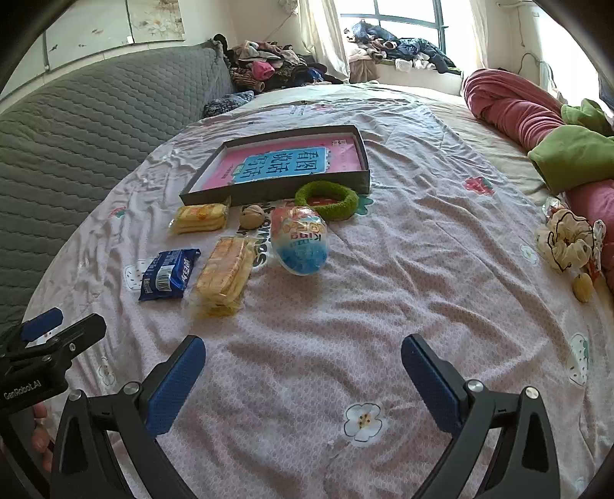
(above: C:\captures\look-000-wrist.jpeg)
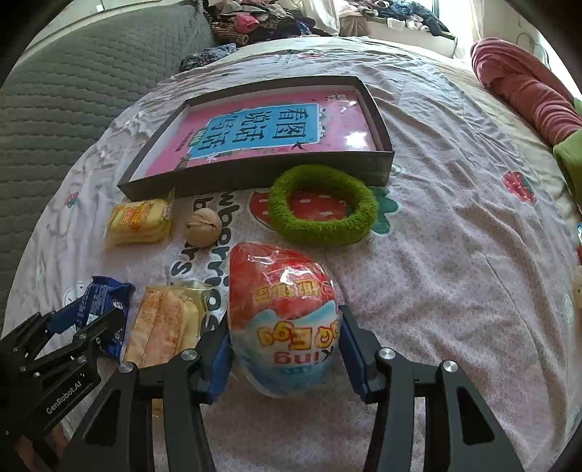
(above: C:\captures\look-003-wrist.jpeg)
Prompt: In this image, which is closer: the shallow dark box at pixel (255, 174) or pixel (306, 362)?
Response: Pixel (306, 362).

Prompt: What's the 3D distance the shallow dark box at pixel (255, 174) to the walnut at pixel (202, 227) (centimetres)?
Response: 6.7 centimeters.

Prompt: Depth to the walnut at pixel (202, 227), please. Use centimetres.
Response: 16.3 centimeters.

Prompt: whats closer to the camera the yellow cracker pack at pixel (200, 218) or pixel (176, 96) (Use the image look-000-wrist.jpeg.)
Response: The yellow cracker pack at pixel (200, 218).

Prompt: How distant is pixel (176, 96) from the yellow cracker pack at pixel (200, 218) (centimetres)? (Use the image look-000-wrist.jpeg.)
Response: 108.3 centimeters.

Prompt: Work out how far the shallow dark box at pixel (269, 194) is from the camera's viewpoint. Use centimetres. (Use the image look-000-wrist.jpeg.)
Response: 33.2 centimeters.

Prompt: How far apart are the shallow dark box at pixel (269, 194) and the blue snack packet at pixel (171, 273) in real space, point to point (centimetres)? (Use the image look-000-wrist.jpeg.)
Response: 18.0 centimeters.

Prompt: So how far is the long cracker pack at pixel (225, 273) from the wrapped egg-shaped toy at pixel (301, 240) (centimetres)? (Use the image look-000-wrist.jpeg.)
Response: 7.4 centimeters.

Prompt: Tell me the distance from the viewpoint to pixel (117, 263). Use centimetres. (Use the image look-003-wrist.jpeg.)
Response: 17.7 centimeters.

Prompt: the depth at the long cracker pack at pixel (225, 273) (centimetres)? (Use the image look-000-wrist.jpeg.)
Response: 20.2 centimeters.

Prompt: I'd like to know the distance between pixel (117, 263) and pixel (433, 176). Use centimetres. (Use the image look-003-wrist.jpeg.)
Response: 32.3 centimeters.

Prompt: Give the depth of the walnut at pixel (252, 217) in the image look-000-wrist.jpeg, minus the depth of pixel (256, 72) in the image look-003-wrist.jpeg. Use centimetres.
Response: -9.8 centimeters.

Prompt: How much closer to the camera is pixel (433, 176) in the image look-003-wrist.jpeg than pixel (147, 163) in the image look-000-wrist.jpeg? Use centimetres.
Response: 41.3 centimeters.

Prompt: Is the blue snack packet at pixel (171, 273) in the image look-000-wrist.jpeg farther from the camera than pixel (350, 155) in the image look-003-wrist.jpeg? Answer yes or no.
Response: Yes.

